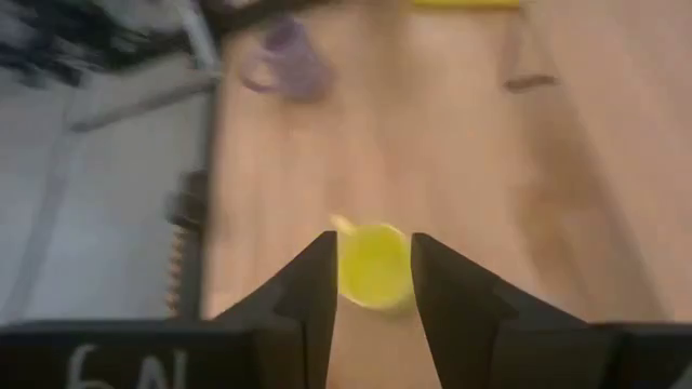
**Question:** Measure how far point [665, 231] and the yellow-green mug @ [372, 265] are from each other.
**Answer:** As the crow flies, point [665, 231] to the yellow-green mug @ [372, 265] is 0.247 m.

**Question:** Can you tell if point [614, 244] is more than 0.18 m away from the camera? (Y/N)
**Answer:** Y.

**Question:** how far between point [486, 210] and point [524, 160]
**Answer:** The actual distance between point [486, 210] and point [524, 160] is close to 0.084 m.

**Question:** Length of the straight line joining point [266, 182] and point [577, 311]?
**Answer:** Going straight from point [266, 182] to point [577, 311] covers 0.439 m.

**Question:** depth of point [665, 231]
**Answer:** The distance between the lens and point [665, 231] is 0.239 m.

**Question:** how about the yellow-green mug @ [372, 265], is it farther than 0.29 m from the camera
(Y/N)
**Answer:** Y.

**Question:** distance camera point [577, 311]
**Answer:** From where the picture was taken, point [577, 311] is about 0.358 m away.

